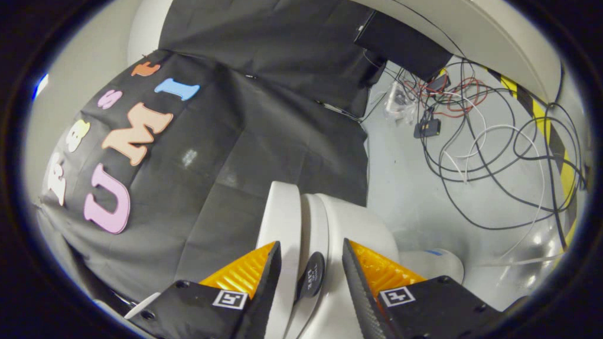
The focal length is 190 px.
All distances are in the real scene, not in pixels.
### Let me check the distance from the spot at (283, 152) to the spot at (262, 163). A rough figure will do. Say it as you would aloud.
five inches

### Camera distance of the spot at (210, 195)? A rough figure will do. Say it as you would aloud.
twenty-six inches

### For this image, determine the depth of the spot at (262, 163). A rough figure will do. Say it as you would aloud.
thirty-two inches

### The spot at (245, 129) is how far from the camera? A rough figure will do. Say it as you would aloud.
thirty-four inches

